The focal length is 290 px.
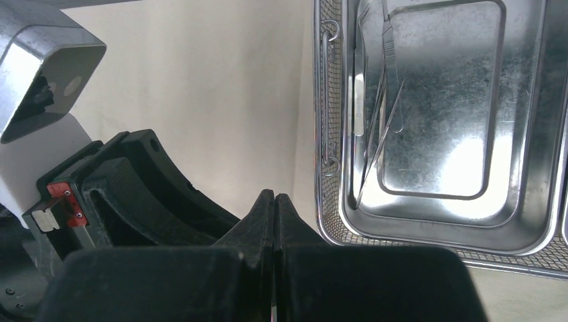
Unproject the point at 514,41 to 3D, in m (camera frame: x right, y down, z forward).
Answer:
(0.193, -0.101, 0.237)

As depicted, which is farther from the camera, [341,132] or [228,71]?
[228,71]

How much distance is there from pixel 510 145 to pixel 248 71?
0.264 metres

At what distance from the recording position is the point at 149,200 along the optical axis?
0.428 feet

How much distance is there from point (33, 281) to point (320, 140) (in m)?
0.197

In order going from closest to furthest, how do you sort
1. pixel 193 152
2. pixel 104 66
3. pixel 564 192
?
pixel 564 192 < pixel 193 152 < pixel 104 66

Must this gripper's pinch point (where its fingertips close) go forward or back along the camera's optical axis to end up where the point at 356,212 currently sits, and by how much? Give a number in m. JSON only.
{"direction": "forward", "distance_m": 0.144}

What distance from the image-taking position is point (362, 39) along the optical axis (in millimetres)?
276

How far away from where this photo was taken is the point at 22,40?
95 mm

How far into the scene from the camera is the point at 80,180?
118mm

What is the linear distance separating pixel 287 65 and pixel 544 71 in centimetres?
22.2

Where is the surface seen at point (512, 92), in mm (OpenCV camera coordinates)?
(196, -61, 242)

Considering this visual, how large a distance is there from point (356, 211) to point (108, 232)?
0.229 metres

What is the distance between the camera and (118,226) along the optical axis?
0.392ft

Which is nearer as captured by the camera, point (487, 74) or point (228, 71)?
point (487, 74)

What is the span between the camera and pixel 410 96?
27.0 centimetres

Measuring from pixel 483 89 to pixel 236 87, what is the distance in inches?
9.62

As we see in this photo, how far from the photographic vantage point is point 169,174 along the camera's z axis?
152 mm

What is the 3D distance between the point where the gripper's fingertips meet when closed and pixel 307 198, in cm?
18.2

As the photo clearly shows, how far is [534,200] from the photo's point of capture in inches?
9.10

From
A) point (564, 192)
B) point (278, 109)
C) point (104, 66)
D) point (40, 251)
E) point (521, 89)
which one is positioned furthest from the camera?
point (104, 66)

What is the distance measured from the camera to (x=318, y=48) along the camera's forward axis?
0.232 metres

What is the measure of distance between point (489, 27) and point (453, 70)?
1.63 inches

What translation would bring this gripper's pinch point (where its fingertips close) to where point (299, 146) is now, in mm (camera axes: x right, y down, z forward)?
(24, -38, 171)

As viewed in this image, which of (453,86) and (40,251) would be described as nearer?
(40,251)

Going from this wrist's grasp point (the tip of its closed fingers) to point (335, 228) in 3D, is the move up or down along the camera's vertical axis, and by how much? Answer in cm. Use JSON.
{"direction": "down", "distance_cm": 3.8}

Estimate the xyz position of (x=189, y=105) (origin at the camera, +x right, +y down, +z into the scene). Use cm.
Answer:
(-11.3, -7.4, 36.2)
